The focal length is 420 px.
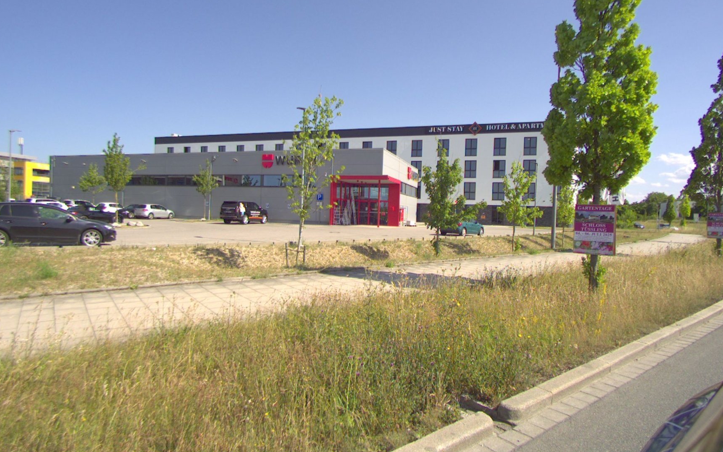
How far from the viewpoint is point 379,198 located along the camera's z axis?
3663cm

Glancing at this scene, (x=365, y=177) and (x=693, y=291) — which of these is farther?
(x=365, y=177)

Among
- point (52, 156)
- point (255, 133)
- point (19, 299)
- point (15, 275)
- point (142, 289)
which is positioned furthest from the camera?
point (255, 133)

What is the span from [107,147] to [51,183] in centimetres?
3164

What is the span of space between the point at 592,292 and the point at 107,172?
92.0ft

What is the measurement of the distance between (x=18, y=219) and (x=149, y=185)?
34.1 metres

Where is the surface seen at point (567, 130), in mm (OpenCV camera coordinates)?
(3913, -1758, 8054)

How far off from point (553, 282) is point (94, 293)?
27.3ft

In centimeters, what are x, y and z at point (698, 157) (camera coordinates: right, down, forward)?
(1192, -235, 1523)

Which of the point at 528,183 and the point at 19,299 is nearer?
the point at 19,299

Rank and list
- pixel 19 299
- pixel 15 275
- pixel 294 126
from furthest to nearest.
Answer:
pixel 294 126
pixel 15 275
pixel 19 299

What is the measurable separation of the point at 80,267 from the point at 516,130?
60.7m

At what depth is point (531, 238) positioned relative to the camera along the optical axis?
32.2 m

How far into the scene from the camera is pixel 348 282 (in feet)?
26.4

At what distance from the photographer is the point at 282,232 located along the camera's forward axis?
2534 centimetres

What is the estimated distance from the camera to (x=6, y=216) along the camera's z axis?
12.7m

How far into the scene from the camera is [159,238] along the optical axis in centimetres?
1854

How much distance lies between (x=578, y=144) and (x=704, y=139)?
10.3m

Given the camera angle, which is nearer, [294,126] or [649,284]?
[649,284]

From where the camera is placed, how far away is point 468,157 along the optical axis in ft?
206

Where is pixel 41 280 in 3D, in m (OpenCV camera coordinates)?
(-5.69, 0.94, 7.19)

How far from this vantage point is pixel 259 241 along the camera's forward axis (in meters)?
18.4

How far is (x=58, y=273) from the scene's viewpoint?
7.62 m
